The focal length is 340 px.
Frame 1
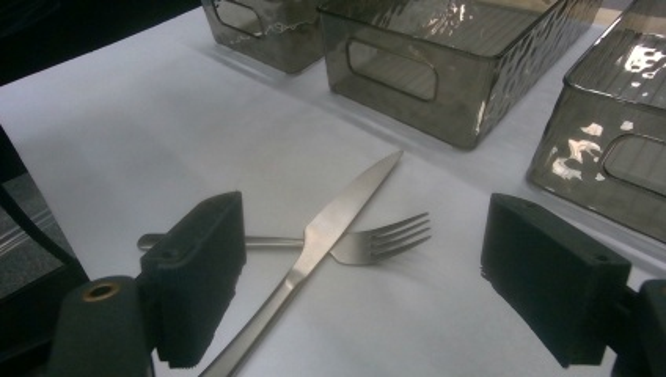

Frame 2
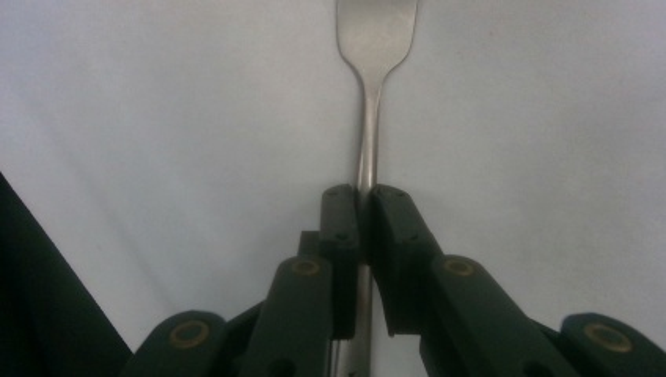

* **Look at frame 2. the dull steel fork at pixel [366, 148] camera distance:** 106 mm
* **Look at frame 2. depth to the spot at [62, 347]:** 122 mm
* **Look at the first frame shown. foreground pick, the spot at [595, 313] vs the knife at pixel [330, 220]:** the spot at [595, 313]
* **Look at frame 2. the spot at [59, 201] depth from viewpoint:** 110 mm
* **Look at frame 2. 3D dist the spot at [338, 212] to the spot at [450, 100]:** 55 mm
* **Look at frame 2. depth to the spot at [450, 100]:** 106 mm
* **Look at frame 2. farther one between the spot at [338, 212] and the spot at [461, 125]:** the spot at [461, 125]
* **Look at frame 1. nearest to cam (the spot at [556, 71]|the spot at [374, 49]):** the spot at [374, 49]
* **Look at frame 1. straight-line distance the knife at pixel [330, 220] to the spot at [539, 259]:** 156 mm
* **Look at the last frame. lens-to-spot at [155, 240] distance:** 112 mm
